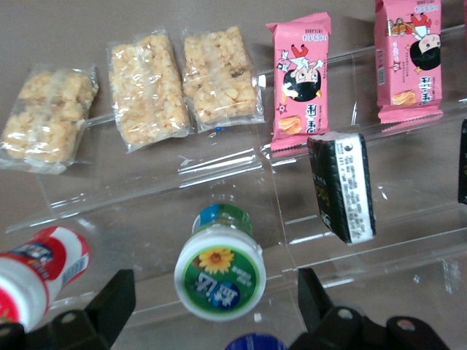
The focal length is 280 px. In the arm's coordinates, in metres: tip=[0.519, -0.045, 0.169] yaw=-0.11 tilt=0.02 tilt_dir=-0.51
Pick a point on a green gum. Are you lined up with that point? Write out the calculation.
Green gum: at (220, 272)
Spot straight below the gripper: (219, 265)
Error right in the image: about 0.000 m
Error up in the image: about -0.005 m
Image right, in the arm's axes = (cos(yaw), sin(yaw)) = (cos(-0.11), sin(-0.11)) = (0.994, -0.110)
Image up, in the arm's axes = (-sin(yaw), cos(yaw)) = (0.110, 0.994)
Move = error right * image right + error up * image up = 0.000 * (0.994, -0.110) + (-0.005) * (0.110, 0.994) = (-0.001, -0.005) m
New position = tip + move = (0.519, -0.045) + (-0.001, -0.005) = (0.518, -0.050) m
Distance to move = sqrt((-0.001)^2 + (-0.005)^2) = 0.005 m
Lined up (within 0.02 m)? 0.005 < 0.02, so yes
